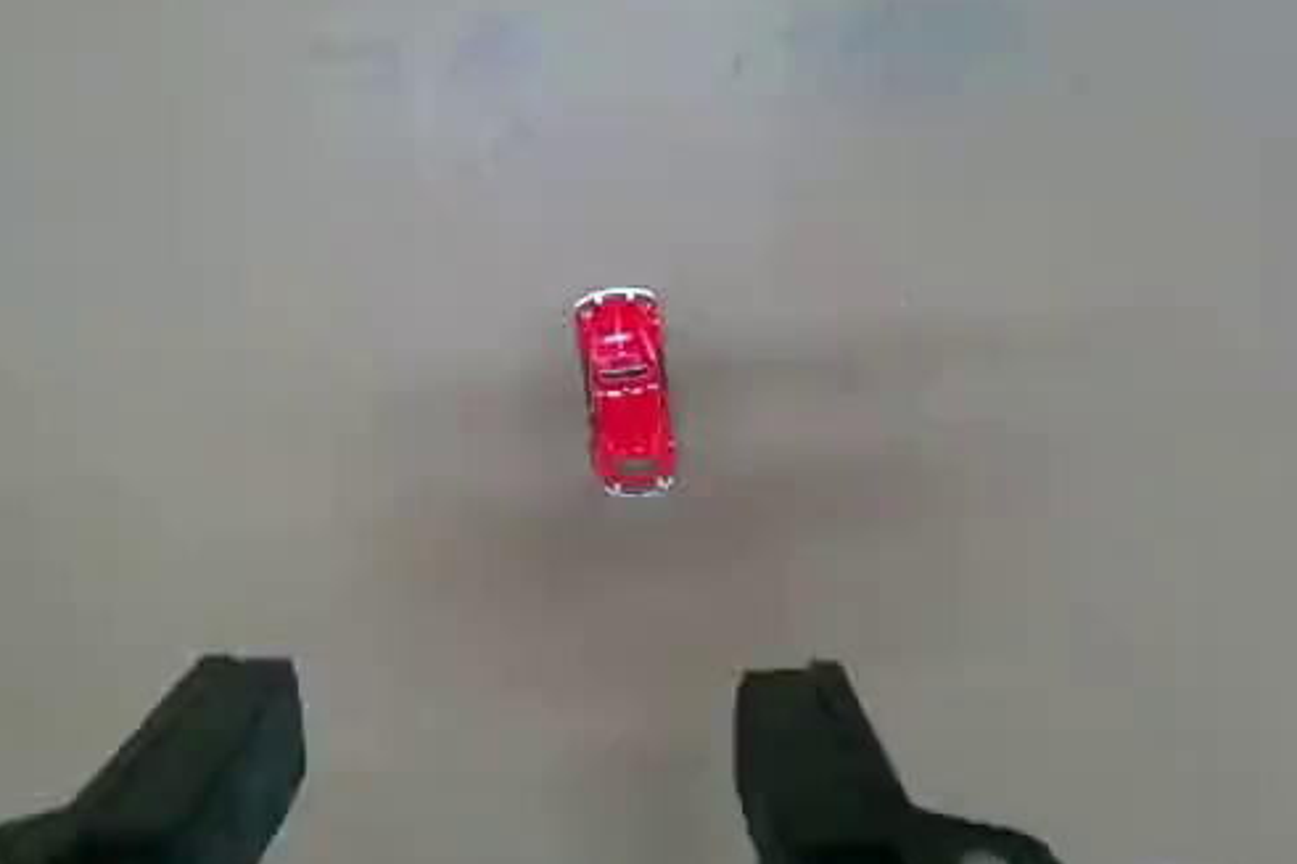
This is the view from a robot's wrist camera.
### How much jaw opening does the car require in cm? Tell me briefly.
Close to 4.3 centimeters.

### What's the distance to the car from the camera position in cm? Tell me briefly.
Roughly 53.6 centimeters.

### I need the length of the car. Answer in cm. Answer in a sentence.
It measures roughly 11.4 centimeters.

